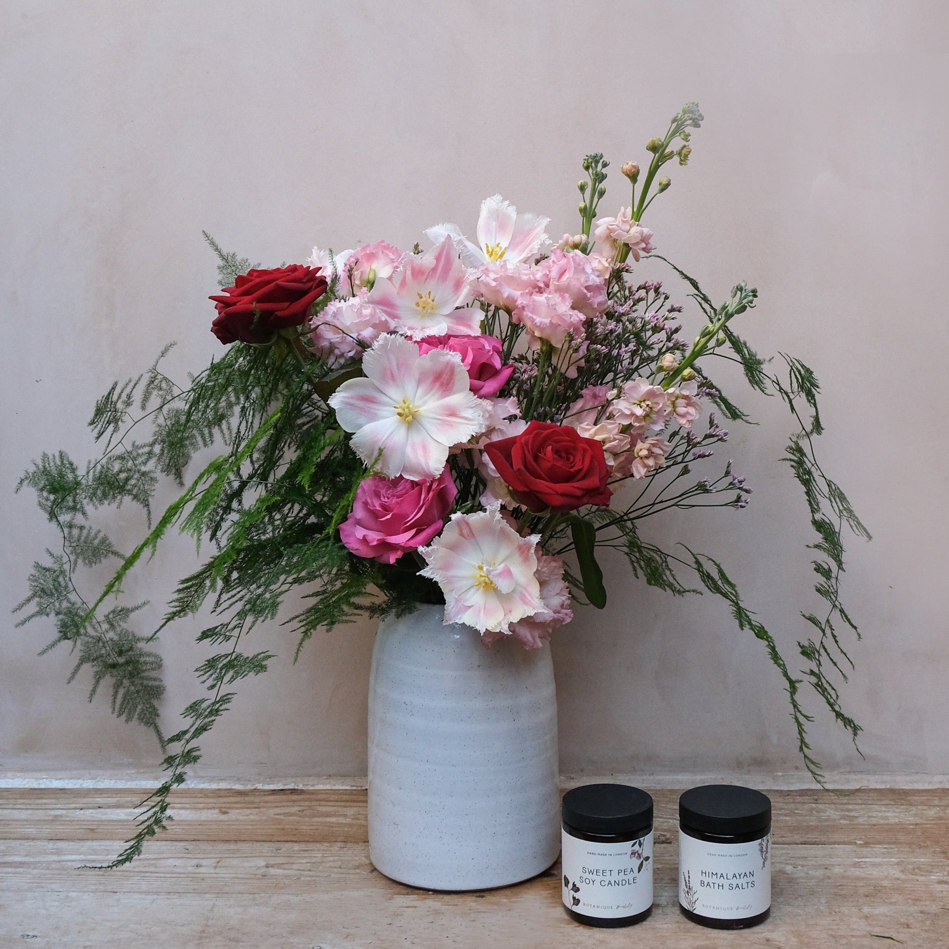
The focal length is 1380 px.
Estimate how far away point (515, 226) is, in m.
1.090
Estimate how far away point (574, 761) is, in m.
1.259
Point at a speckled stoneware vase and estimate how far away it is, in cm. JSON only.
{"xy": [460, 756], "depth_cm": 103.4}
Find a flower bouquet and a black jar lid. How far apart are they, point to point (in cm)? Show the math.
Flower bouquet: pixel (431, 451), depth ~ 98.5 cm
Black jar lid: pixel (607, 809), depth ~ 98.9 cm
Offset in the image plane ~ 28.5 cm
Depth offset = 98.9 - 98.5 = 0.4 cm
Total distance = sqrt(offset in the image plane**2 + depth offset**2) = sqrt(28.5**2 + 0.4**2) = 28.5 cm
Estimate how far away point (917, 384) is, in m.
1.241
